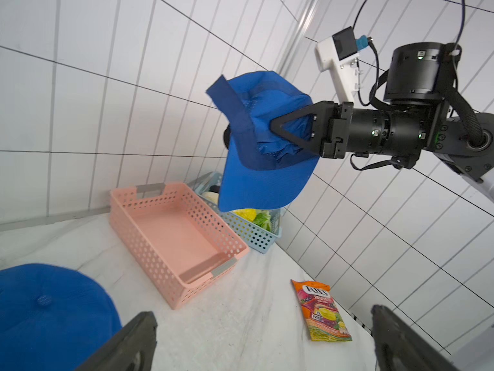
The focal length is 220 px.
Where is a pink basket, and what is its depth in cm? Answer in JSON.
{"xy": [185, 247], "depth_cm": 56.7}
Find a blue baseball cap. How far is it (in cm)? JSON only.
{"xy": [269, 166], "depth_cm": 31.6}
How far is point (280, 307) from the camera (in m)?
0.563
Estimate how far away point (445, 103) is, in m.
0.247
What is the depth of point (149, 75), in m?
0.473
